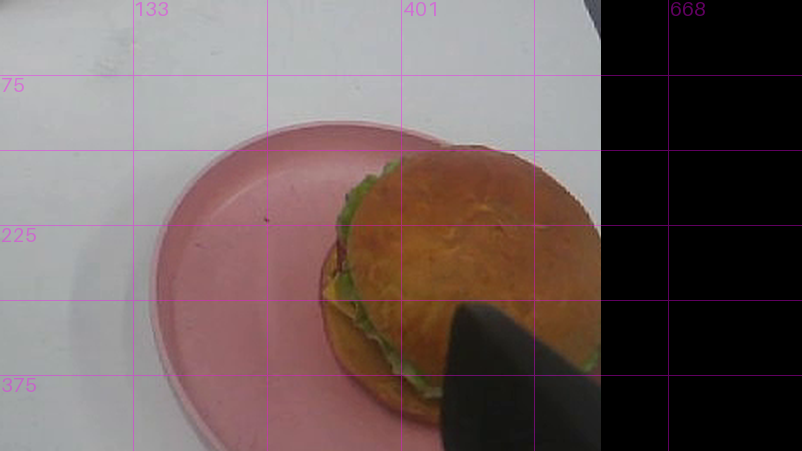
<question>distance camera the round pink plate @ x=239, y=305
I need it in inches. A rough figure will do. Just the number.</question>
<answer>16</answer>
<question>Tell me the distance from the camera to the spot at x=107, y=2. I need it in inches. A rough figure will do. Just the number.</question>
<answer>21</answer>
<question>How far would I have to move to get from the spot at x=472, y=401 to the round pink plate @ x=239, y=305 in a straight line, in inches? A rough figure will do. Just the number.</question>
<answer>11</answer>
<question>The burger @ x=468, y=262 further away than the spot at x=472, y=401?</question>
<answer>Yes.</answer>
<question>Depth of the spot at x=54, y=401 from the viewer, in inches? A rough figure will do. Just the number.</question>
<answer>14</answer>
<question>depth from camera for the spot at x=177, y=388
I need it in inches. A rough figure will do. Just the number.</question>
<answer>14</answer>
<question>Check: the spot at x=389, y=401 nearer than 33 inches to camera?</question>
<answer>Yes.</answer>
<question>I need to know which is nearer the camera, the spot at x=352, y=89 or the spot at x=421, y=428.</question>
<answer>spot at x=421, y=428</answer>
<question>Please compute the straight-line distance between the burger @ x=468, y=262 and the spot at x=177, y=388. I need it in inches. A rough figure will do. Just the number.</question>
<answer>5</answer>
